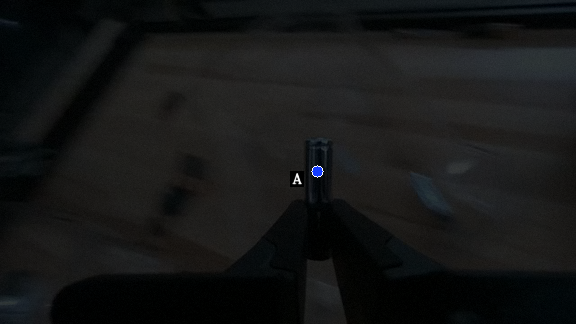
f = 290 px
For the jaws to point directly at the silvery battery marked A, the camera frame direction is up.
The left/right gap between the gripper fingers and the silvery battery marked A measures 0.2 cm to the left.
